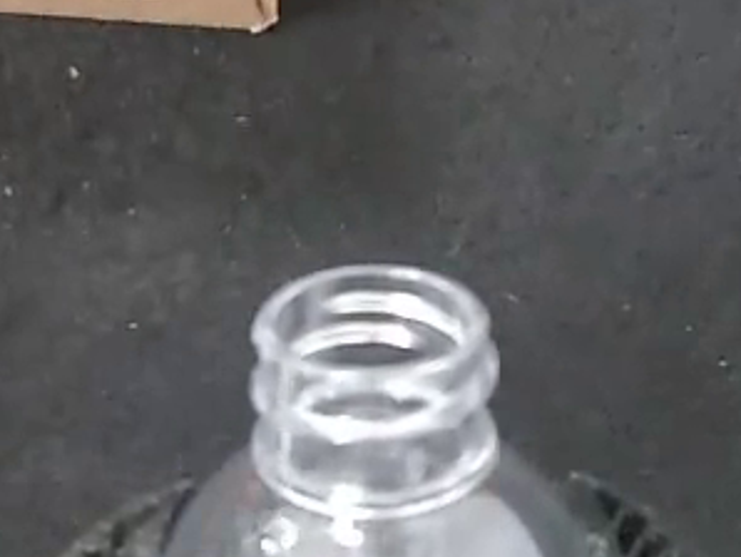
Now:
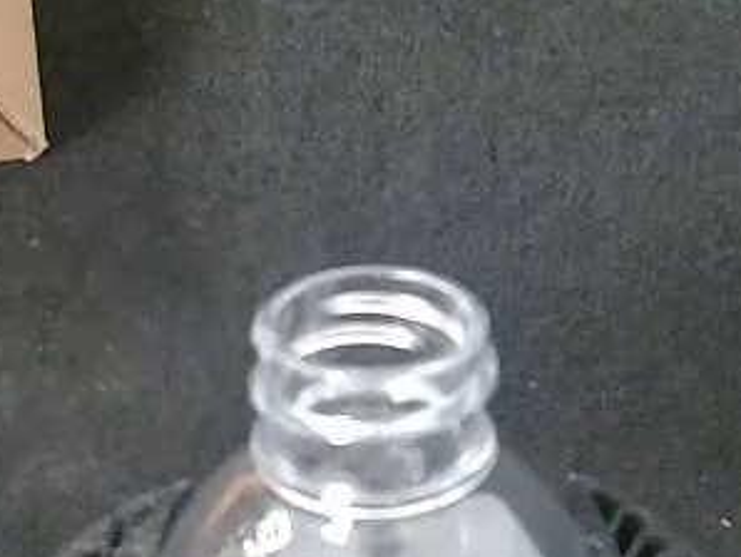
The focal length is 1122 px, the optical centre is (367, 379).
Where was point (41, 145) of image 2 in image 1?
[271, 19]
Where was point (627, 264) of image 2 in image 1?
out of view
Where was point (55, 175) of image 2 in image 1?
[275, 53]
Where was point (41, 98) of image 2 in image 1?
out of view
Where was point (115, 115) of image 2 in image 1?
[348, 2]
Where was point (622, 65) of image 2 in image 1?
out of view
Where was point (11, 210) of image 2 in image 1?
[222, 81]
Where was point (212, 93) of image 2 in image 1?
out of view
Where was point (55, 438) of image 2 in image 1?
[229, 328]
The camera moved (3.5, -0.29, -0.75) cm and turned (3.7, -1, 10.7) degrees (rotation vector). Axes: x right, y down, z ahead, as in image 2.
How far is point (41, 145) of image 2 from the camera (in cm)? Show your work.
In image 1: (271, 19)
Lens distortion: small
Without the rotation = (271, 19) rotated by (-3.7, 1, -10.7) degrees = (235, 119)
Parallax in x = 235 - 41 = 194 px
Pixels from centre = 235 - 367 = -132 px
Depth = (focal length * move right - pixels from centre * move ahead) / parallax = (1122 * 3.5 - (-132) * (-0.75)) / 194 = (3927 - 99) / 194 = 3828 / 194 = 19.7 cm
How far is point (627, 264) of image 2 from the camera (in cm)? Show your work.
In image 1: out of view, so can't triangulate
Depth by eye ≈ 20.0 cm
